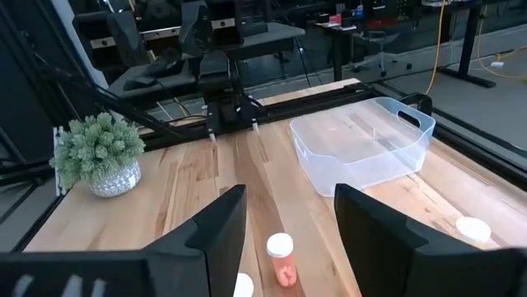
1. In the gripper's frame of reference, is the reddish bottle near column 281, row 260 up or down from the jaws' axis, and how much? No need to be exact.
Nudge it 13 cm down.
2. How far ahead of your fingertips is the reddish bottle near column 281, row 260, counting only the way the gripper faces? No need to be exact.
Something like 10 cm.
